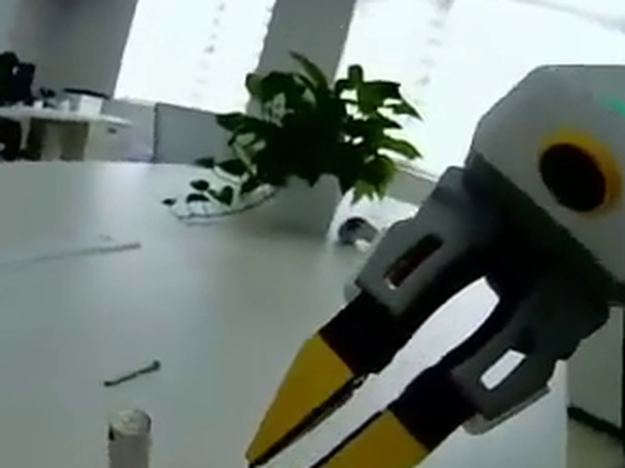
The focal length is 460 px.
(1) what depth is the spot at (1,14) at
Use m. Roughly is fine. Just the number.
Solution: 3.87
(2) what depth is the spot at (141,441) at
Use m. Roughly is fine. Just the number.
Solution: 0.18
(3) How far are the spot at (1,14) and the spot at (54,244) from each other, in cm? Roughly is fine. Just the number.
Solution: 528
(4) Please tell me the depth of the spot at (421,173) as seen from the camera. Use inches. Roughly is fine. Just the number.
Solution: 103
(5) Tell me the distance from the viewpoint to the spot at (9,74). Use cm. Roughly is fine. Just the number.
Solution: 286
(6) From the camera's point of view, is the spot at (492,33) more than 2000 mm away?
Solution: Yes
